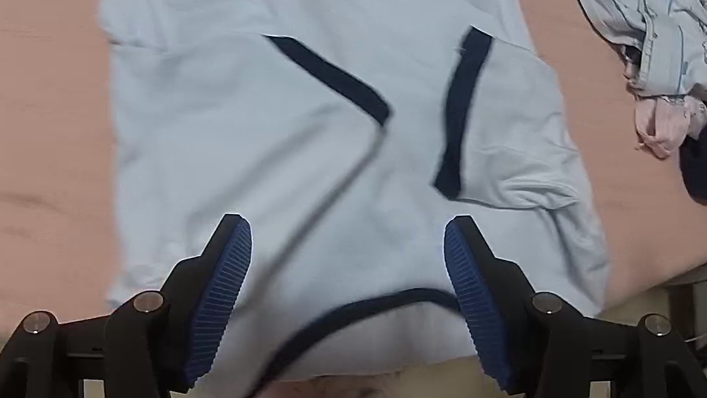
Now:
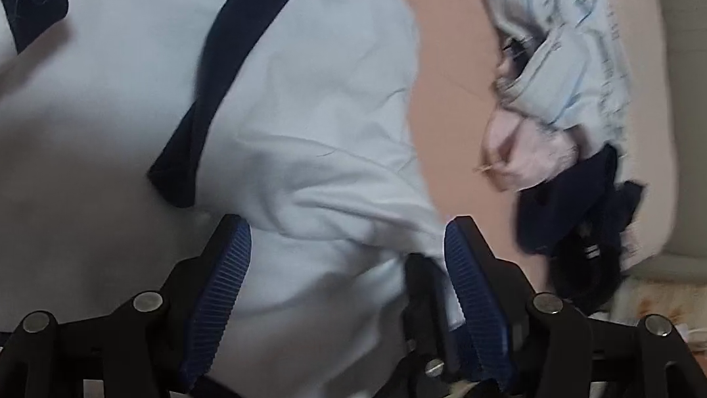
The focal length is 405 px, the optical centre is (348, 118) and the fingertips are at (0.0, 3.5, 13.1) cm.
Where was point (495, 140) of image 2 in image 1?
[641, 122]
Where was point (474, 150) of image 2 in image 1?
[632, 135]
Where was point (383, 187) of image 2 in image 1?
[550, 174]
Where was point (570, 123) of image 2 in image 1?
[688, 86]
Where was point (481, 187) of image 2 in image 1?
[647, 159]
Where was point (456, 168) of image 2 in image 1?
[617, 152]
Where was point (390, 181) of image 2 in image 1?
[554, 170]
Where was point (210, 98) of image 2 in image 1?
[455, 140]
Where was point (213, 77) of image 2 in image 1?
[452, 130]
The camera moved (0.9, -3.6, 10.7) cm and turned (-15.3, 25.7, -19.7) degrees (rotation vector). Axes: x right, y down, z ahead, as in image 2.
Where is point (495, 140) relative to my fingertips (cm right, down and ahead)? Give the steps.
Match in image 1: (641, 122)
Lens distortion: too large to triangulate
Estimated depth ~ 26.4 cm
Right of the camera ~ 10.1 cm
Down from the camera ~ 1.5 cm
From the fingertips = (right, down, depth) - fingertips = (10.1, 1.5, 26.4) - (0.0, 3.5, 13.1) = (10.1, -2.0, 13.3) cm
Is that point where the fingertips would close? no
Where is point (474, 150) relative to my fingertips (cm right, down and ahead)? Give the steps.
Match in image 1: (632, 135)
Lens distortion: too large to triangulate
Estimated depth ~ 25.8 cm
Right of the camera ~ 8.3 cm
Down from the camera ~ 2.1 cm
From the fingertips = (right, down, depth) - fingertips = (8.3, 2.1, 25.8) - (0.0, 3.5, 13.1) = (8.3, -1.4, 12.7) cm
Is that point where the fingertips would close? no
